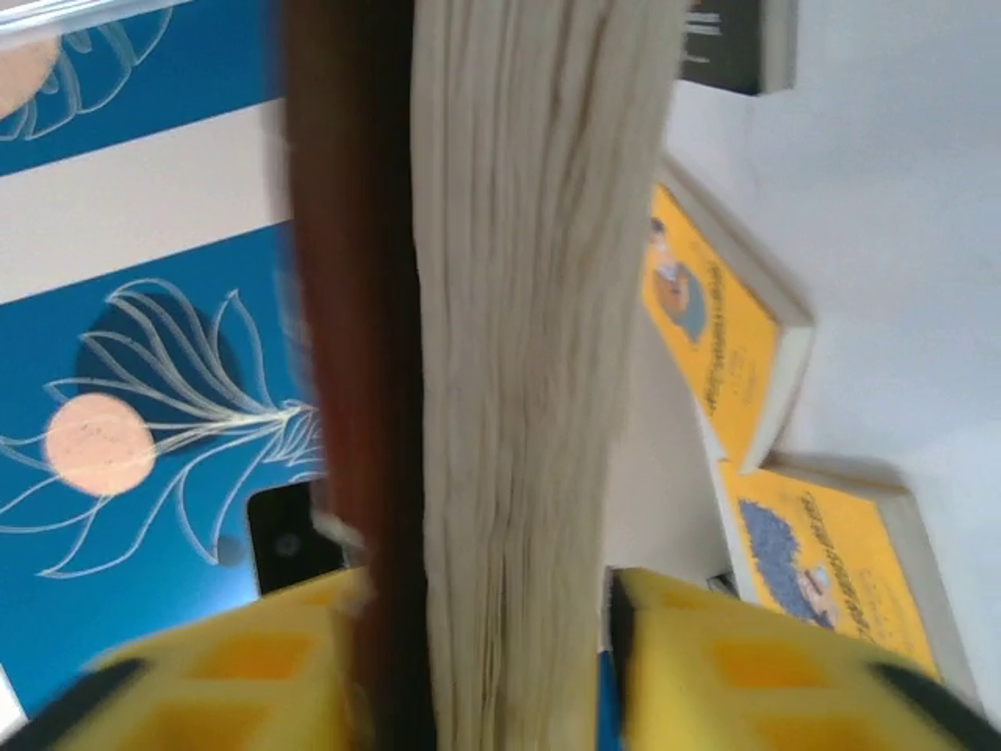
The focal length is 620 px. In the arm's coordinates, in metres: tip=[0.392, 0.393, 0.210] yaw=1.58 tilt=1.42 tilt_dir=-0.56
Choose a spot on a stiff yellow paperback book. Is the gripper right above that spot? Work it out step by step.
Stiff yellow paperback book: pixel (818, 548)
Spot straight below the gripper: right of the picture
Offset right in the picture ≈ 0.086 m (measured parallel to the ground, though from here the point appears left of the landing spot)
Offset up in the picture ≈ -0.286 m
Picture right, in the arm's axes = (cos(yaw), sin(yaw)) = (cos(1.58), sin(1.58)) = (-0.009, 1.000)
Picture up, in the arm's axes = (-sin(yaw), cos(yaw)) = (-1.000, -0.009)
Move = offset right × picture right + offset up × picture up = 0.086 × (-0.009, 1.000) + (-0.286) × (-1.000, -0.009) = (0.285, 0.089) m
Goal = tip + move = (0.392, 0.393) + (0.285, 0.089) = (0.677, 0.482) m
Length of the move = √(0.285² + 0.089²) = 0.299 m
Lined up (within 0.02 m)? 0.299 ≥ 0.02, so no
